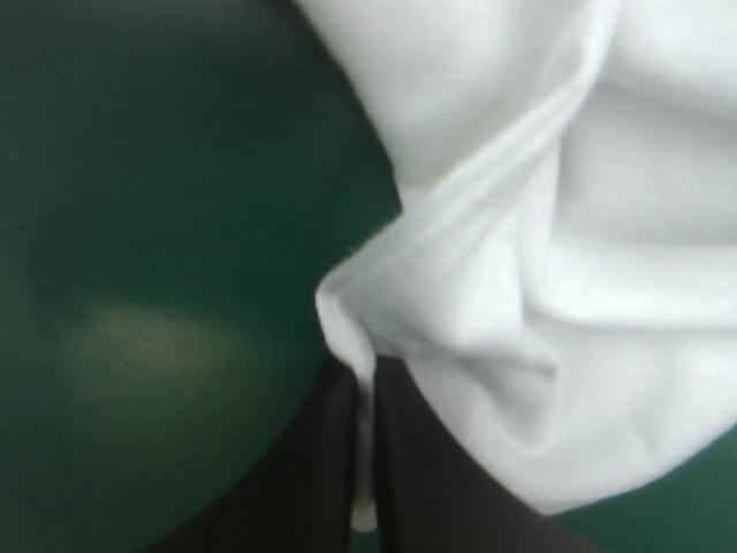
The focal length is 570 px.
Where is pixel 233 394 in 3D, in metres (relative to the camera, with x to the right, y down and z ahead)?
(-0.026, 0.029, 0.114)

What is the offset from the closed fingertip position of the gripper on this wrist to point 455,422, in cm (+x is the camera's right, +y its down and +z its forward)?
(1.9, 0.8, 0.8)

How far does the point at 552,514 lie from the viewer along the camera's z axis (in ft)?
0.444

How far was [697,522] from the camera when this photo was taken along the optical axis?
145 millimetres

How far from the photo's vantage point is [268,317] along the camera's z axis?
11.0cm

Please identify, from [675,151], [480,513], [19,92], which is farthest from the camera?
[675,151]

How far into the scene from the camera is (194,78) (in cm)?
9.3

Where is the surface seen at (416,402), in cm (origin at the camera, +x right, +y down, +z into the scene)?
(0.9, 2.6, 9.5)

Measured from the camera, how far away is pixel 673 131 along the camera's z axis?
12.3 centimetres

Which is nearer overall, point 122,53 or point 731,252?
point 122,53

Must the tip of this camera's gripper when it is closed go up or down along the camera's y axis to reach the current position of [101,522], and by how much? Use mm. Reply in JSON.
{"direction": "down", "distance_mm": 26}

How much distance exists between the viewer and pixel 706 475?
14.0cm

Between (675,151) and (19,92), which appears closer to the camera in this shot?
(19,92)

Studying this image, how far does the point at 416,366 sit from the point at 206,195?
0.193ft

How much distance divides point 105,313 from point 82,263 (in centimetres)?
1.0

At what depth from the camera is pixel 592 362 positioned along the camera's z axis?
131 millimetres

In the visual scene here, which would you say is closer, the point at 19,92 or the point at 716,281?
the point at 19,92

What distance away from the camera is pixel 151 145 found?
0.315 ft

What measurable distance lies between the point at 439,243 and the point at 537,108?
33 mm

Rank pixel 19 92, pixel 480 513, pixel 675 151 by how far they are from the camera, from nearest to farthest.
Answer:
pixel 480 513, pixel 19 92, pixel 675 151

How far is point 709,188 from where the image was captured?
0.412ft

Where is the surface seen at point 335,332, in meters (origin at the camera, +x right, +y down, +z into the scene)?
(-0.006, 0.017, 0.113)

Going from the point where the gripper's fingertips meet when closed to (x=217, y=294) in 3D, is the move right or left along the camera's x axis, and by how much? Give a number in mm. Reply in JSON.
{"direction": "left", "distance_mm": 29}

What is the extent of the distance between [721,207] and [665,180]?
0.015 metres

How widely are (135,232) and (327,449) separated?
0.051 metres

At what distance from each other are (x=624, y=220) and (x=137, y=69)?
0.336ft

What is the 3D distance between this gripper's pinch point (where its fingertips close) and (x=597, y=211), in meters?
0.064
